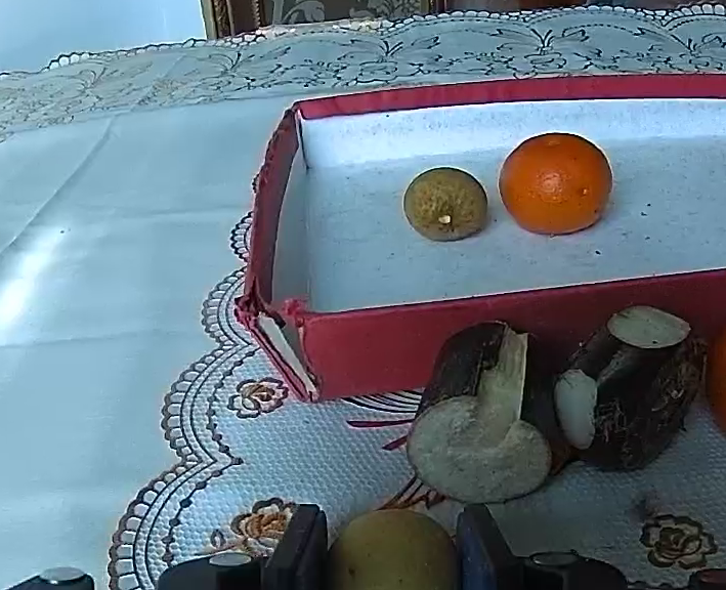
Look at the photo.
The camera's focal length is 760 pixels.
the surface at 382,450 distance from viewpoint: 20.2 centimetres
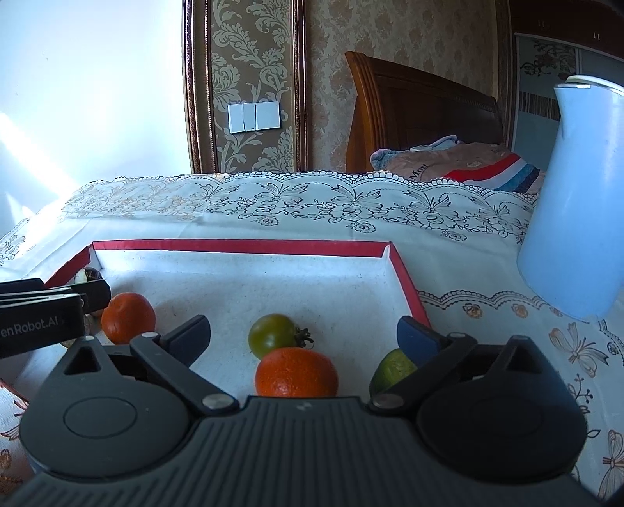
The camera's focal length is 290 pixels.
the surface at 302,53 distance from viewpoint: 82.9 centimetres
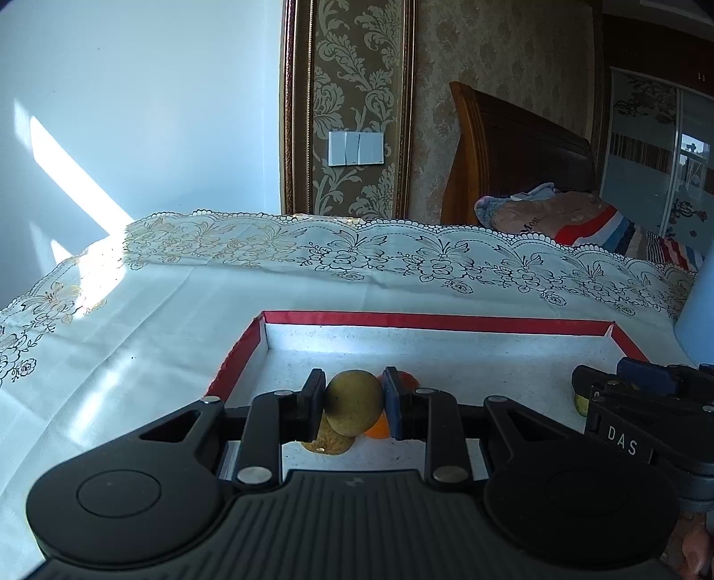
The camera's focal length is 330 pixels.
the surface at 333,69 distance from viewpoint: 68.1 centimetres
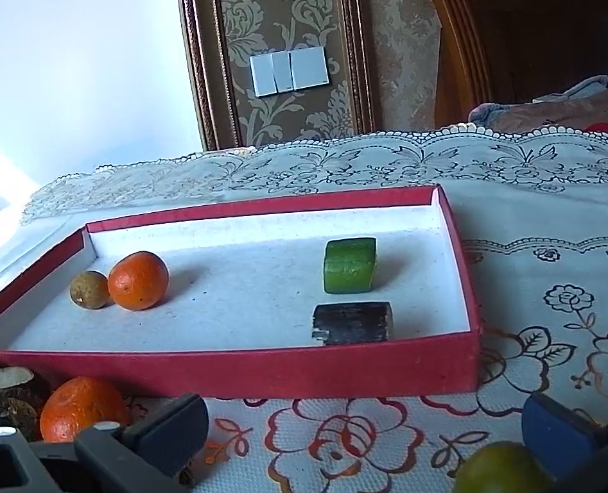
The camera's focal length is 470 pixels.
the surface at 263,211 distance from viewpoint: 38.0 centimetres
